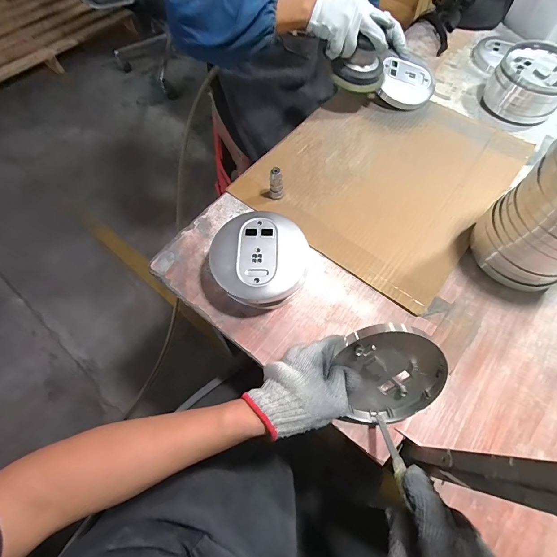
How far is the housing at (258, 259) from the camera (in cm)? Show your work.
Edges: (208, 259), (309, 259)
Real size ≈ 14.8 cm
Apparent size = 309 - 208 = 101 px
Focal length ≈ 320 px
Depth = focal length * real size / apparent size = 320 * 14.8 / 101 = 46.9 cm
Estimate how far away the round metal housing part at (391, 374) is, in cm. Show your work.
Edges: (335, 363), (448, 364)
Real size ≈ 13.3 cm
Apparent size = sqrt((448 - 335)^2 + (364 - 363)^2) = 113 px
Depth = focal length * real size / apparent size = 320 * 13.3 / 113 = 37.7 cm
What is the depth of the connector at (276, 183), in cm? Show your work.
Edges: (276, 166), (276, 199)
Real size ≈ 5.5 cm
Apparent size = 199 - 166 = 33 px
Depth = focal length * real size / apparent size = 320 * 5.5 / 33 = 53.3 cm
